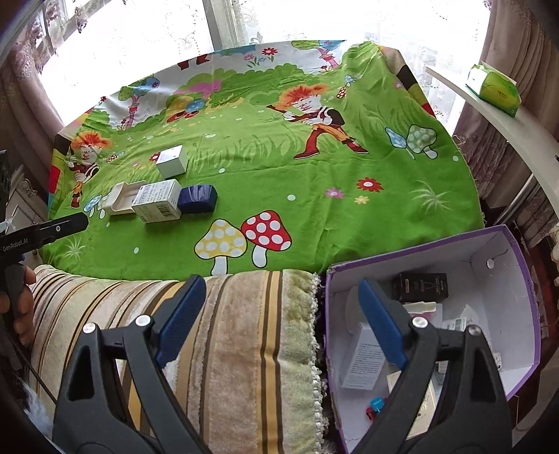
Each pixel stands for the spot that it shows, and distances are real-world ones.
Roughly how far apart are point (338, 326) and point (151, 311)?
0.754 ft

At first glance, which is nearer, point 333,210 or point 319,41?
point 333,210

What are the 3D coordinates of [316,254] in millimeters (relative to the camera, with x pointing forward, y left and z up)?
(221, -35, -38)

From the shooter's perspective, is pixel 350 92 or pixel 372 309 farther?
pixel 350 92

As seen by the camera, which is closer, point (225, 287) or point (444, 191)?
point (225, 287)

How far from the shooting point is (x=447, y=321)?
0.20m

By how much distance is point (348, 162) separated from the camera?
29.7cm

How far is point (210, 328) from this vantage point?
125 millimetres

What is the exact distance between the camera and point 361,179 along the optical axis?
0.28m

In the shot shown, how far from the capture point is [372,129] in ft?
1.00

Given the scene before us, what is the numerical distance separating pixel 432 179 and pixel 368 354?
252 millimetres

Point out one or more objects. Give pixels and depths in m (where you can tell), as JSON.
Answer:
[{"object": "black carton", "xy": [423, 286], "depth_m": 0.240}, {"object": "small red-and-blue toy", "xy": [376, 407]}, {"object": "purple-rimmed cardboard box", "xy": [523, 279]}, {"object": "tall white carton", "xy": [363, 360], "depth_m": 0.194}, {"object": "plush striped cushion", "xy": [224, 335], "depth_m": 0.122}]

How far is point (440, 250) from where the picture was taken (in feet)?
0.70

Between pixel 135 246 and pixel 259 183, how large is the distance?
20.3cm

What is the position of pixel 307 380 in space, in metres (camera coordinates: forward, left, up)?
(0.117, -0.017, -0.113)

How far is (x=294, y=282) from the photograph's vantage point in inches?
7.21

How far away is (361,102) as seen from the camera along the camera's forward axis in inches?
12.88

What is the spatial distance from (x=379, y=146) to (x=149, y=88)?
2.190ft
